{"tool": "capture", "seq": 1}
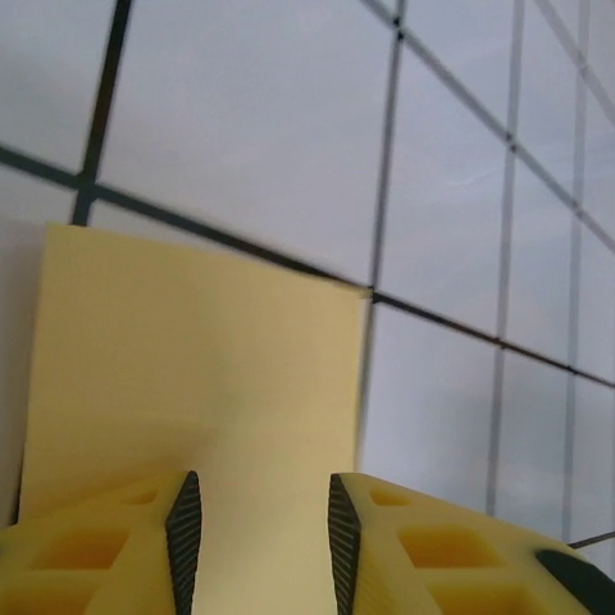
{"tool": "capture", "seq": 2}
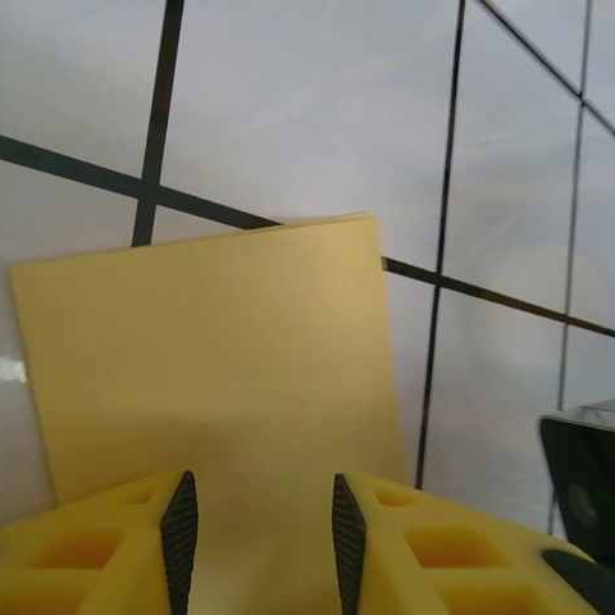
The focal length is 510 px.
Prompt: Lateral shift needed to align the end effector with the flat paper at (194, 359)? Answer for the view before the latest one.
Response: 16 mm left

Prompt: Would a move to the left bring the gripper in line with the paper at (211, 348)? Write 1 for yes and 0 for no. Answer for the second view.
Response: 1

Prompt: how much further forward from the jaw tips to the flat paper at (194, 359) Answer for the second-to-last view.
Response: approximately 34 mm

